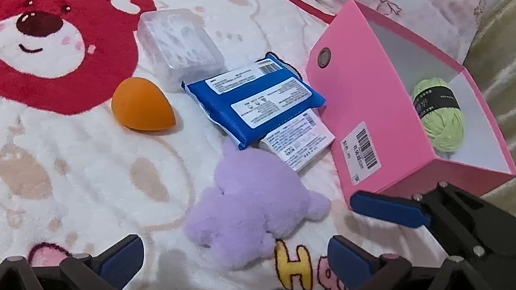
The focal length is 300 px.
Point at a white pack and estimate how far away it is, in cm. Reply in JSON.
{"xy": [301, 142], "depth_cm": 26.4}
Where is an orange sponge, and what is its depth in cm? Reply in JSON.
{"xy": [140, 105], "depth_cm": 21.5}
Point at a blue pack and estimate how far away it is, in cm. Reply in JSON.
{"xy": [256, 100], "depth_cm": 26.9}
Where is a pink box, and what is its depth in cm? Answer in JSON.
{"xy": [368, 108], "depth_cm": 25.2}
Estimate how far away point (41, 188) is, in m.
0.177
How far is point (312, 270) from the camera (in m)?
0.230
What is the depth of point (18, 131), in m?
0.185
